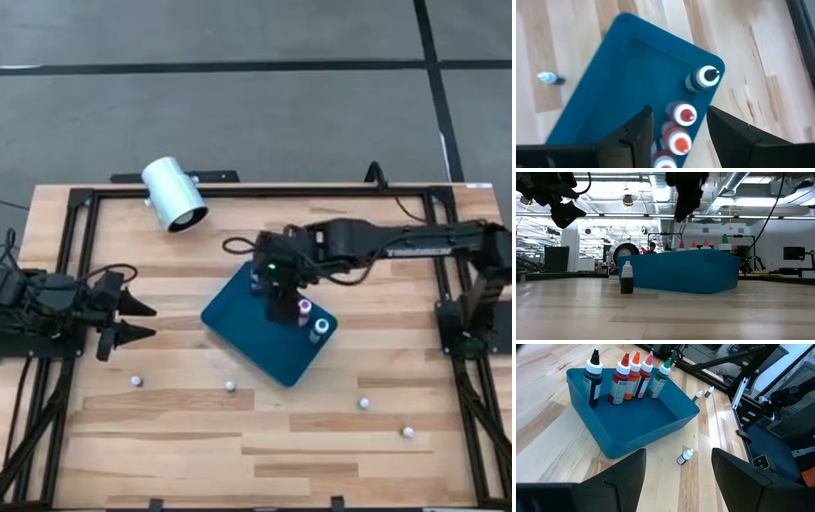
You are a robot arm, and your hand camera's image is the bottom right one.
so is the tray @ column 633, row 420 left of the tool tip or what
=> Yes
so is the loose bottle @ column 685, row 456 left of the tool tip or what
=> No
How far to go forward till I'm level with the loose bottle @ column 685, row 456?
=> 187 mm in the pointing direction.
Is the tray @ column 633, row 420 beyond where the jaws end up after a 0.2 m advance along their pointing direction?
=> Yes
